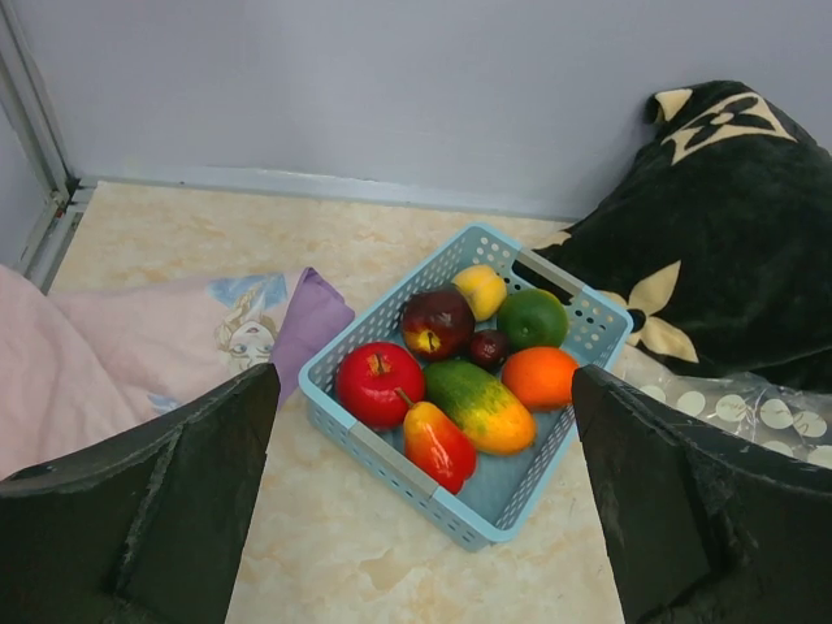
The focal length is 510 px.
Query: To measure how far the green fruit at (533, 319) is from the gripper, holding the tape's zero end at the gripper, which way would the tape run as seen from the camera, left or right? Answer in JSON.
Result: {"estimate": "right"}
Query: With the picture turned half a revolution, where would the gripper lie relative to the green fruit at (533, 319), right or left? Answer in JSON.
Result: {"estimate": "right"}
